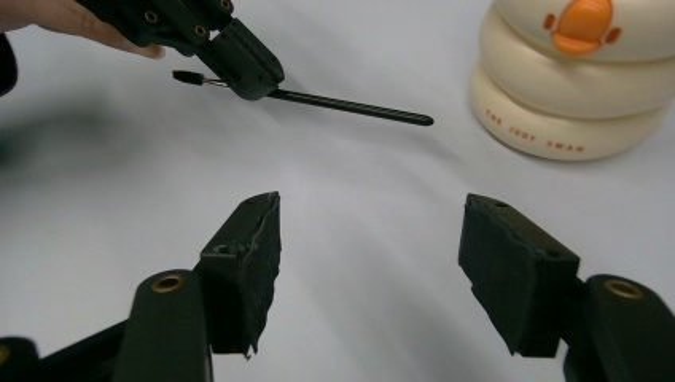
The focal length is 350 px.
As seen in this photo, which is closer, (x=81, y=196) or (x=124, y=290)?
(x=124, y=290)

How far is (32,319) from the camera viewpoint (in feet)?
0.643

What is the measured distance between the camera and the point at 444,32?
0.277 meters

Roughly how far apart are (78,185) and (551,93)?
0.303 m

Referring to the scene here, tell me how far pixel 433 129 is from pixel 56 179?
0.276m

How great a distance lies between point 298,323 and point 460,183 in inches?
4.62

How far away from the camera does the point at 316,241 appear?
0.194m

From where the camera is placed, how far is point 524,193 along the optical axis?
0.619ft

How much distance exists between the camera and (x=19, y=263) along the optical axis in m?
0.219

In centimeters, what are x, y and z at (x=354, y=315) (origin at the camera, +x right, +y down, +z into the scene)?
(0.8, 6.1, 16.8)

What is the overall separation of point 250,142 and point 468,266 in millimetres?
187

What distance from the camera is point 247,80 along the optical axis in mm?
192

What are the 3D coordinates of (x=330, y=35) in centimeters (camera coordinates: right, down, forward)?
(-0.6, -13.5, 30.0)

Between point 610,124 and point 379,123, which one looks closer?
point 610,124

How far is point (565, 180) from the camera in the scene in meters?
0.189

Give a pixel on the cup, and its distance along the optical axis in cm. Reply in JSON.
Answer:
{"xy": [575, 81], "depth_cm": 15.0}

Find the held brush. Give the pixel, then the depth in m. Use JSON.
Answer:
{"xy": [351, 107], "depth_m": 0.202}

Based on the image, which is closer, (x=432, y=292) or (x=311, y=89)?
(x=432, y=292)

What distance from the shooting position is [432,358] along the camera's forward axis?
0.501ft
